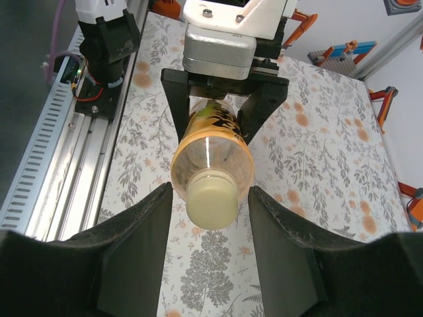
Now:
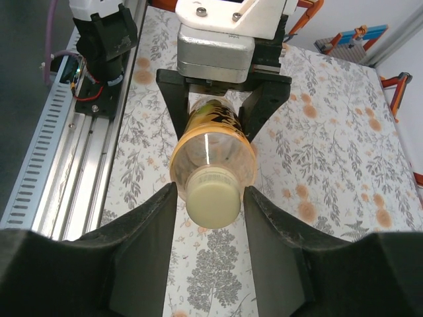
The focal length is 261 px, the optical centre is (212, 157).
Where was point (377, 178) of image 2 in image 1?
[363, 186]
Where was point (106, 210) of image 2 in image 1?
[103, 209]
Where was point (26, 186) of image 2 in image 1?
[24, 183]
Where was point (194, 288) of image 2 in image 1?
[188, 287]
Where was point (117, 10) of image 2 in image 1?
[121, 14]
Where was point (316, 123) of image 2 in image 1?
[307, 131]
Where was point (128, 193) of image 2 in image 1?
[125, 193]
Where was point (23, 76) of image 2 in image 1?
[24, 75]
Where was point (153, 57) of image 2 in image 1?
[153, 62]
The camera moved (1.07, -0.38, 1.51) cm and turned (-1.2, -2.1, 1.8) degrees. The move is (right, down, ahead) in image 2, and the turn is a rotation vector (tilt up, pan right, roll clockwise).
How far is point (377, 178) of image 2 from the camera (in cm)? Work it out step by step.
Match in image 1: (363, 186)
Lens distortion: small
Without the rotation = (363, 186) rotated by (1.2, 2.1, -1.8) degrees = (377, 176)
Disparity in y = 176 − 178 = -2 px, too small to triangulate
Depth ≈ 61.5 cm
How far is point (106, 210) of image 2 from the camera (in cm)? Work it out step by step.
Match in image 1: (103, 209)
Lens distortion: small
Without the rotation = (103, 209) rotated by (1.2, 2.1, -1.8) degrees = (116, 206)
Disparity in x = 116 − 106 = 10 px
Pixels from centre = 116 − 212 = -96 px
Depth = (focal length × move right − pixels from centre × move ahead) / disparity = (261 × 1.07 − (-96) × 1.51) / 10 = (279.27 − (-144.96)) / 10 = 424.23 / 10 = 42.4 cm
